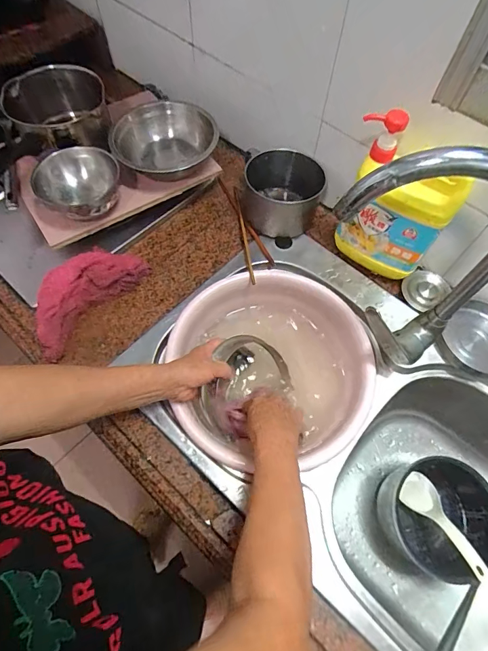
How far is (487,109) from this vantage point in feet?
1.53

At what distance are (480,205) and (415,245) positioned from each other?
95 millimetres

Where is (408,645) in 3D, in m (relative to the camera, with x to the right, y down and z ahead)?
(0.196, 0.381, 0.456)

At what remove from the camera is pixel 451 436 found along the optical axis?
0.72 m

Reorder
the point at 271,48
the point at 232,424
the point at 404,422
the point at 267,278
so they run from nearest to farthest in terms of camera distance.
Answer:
the point at 232,424
the point at 267,278
the point at 404,422
the point at 271,48

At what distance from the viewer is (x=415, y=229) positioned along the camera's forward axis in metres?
0.56

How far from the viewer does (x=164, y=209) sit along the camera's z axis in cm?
69.0

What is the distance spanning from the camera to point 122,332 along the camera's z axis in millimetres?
618

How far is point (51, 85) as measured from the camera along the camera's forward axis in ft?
2.51

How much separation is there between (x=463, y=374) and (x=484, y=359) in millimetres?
52

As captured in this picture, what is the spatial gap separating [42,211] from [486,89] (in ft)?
2.25

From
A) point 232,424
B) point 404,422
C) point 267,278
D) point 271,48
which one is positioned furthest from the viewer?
point 271,48

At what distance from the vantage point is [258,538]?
0.33 metres

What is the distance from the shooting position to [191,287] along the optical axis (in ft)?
2.15

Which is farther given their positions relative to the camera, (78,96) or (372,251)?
(78,96)

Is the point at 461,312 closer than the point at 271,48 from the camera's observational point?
Yes

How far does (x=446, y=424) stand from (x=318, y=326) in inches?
12.04

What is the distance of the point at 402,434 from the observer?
0.74 meters

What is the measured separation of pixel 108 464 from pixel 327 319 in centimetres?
95.7

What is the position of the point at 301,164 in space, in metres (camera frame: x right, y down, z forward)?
(0.107, -0.298, 0.708)

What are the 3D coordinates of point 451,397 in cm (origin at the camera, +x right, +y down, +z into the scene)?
(35.8, 12.4, 66.1)

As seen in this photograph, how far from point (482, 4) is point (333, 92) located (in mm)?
239

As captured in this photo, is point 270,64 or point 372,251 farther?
point 270,64
